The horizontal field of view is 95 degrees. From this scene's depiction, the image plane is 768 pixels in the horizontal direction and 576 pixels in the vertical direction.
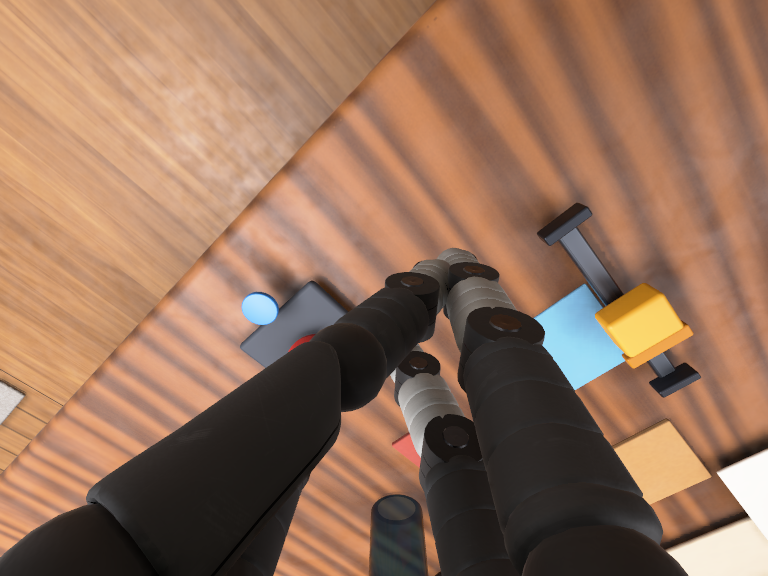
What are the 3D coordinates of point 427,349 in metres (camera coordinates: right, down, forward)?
(0.046, 0.065, 0.367)

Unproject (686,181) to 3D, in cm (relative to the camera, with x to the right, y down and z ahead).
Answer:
(25.4, -8.9, 29.3)

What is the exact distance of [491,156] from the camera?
28.5 centimetres

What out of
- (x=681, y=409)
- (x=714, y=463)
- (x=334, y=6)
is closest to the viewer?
(x=681, y=409)

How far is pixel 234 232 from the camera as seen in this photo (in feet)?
1.034

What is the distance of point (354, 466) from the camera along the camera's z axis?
445mm

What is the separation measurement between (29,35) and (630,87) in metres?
1.307

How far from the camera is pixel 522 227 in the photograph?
311mm

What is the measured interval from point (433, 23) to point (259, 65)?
0.822 m

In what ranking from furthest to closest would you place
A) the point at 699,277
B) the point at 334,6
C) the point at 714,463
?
the point at 334,6
the point at 714,463
the point at 699,277

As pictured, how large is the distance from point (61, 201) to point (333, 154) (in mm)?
1195

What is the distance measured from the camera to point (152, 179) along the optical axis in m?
1.009

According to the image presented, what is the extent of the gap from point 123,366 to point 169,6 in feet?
3.011

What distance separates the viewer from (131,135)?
95.9 cm

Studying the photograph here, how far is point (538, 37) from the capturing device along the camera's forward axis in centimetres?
25.1

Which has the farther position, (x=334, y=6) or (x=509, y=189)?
(x=334, y=6)

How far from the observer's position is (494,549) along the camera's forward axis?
71mm

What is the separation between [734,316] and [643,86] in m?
0.252

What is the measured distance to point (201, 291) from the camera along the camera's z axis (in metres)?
0.339

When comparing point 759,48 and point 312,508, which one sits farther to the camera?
point 312,508

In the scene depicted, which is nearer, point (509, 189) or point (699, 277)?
point (509, 189)

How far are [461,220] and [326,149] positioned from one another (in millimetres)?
129

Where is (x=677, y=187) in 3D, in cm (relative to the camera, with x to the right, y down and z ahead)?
(24.8, -8.5, 29.5)
